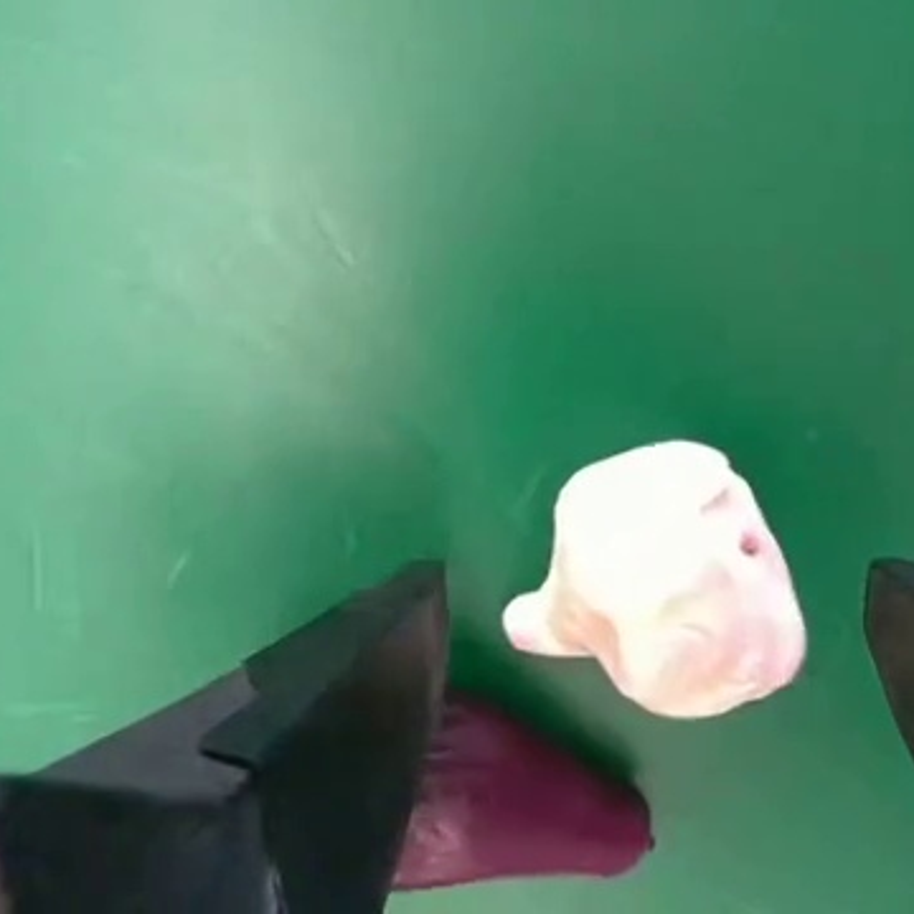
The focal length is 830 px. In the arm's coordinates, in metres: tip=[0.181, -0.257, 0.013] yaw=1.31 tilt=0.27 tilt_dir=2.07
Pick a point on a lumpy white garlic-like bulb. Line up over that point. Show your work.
Lumpy white garlic-like bulb: pixel (666, 577)
Spot straight below the gripper: (656, 609)
Gap right in the image ≈ -0.002 m
Gap up in the image ≈ 0.007 m
Image right, in the arm's axes = (cos(yaw), sin(yaw)) = (cos(1.31), sin(1.31)) = (0.258, 0.966)
Image up, in the arm's axes = (-sin(yaw), cos(yaw)) = (-0.966, 0.258)
Move = gap right · image right + gap up · image up = -0.002 · (0.258, 0.966) + 0.007 · (-0.966, 0.258) = (-0.007, 0.000) m
Target = tip + move = (0.181, -0.257) + (-0.007, 0.000) = (0.174, -0.257) m
Distance to move = √((-0.007)² + 0.000²) = 0.007 m
Already lined up (within 0.02 m)? 0.007 < 0.02, so yes
